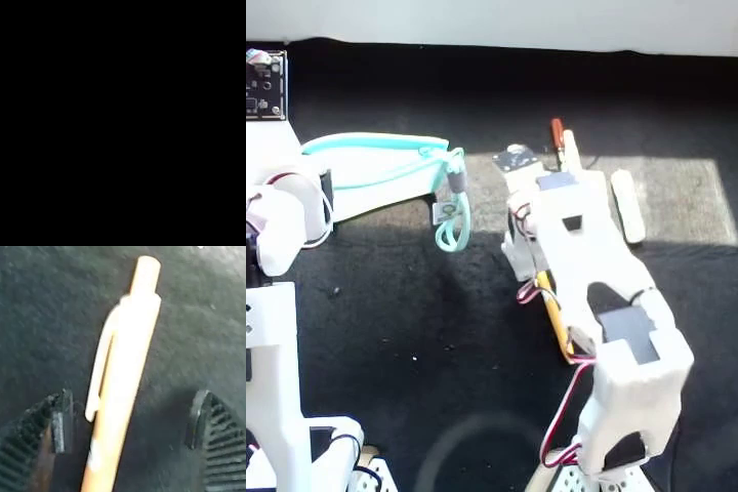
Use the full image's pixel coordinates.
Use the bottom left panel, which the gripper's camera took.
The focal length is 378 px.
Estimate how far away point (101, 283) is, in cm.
11.5
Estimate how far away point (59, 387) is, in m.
0.133
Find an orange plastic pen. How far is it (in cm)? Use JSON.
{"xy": [117, 391], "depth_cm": 12.5}
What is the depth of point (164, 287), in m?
0.115
